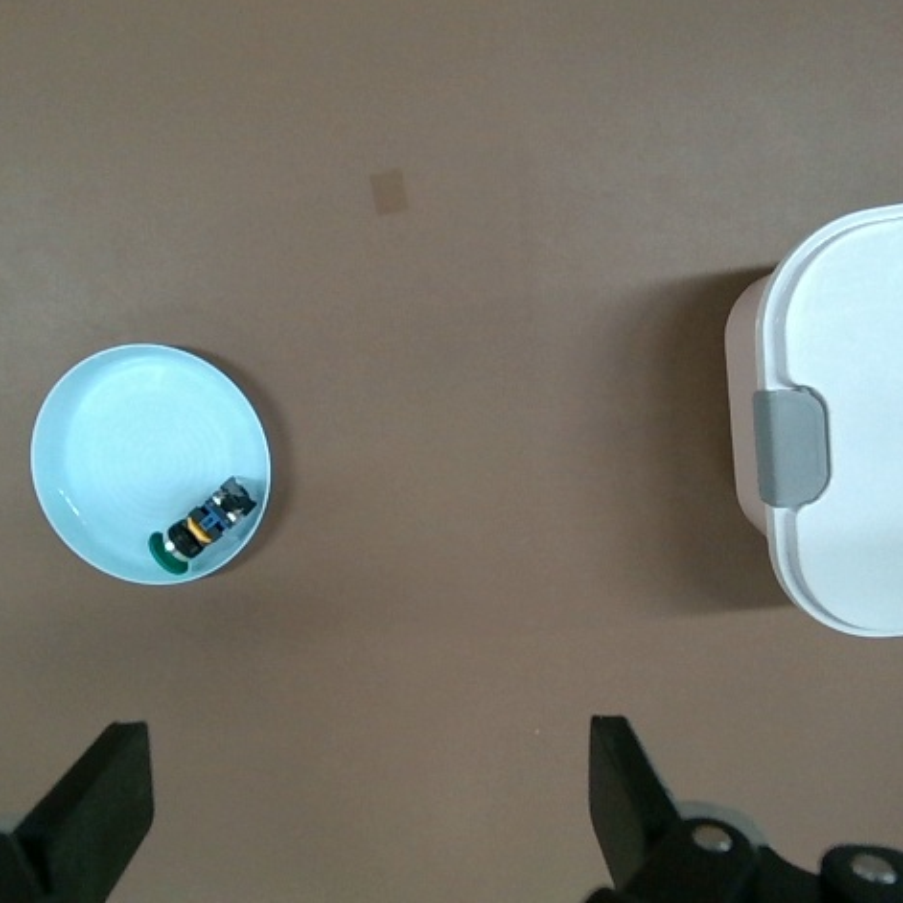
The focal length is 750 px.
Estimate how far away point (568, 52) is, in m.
0.516
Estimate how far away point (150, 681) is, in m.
0.604
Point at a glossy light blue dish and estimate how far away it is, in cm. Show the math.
Position in the image: (144, 428)
Opposite edges: (31, 464), (269, 464)
Size in pixels = 269 - 31 = 238 px
True size ≈ 18.5 cm
Distance from the camera = focal length · true size / size in pixels = 750 · 18.5 / 238 = 58.3 cm
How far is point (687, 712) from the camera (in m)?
0.585
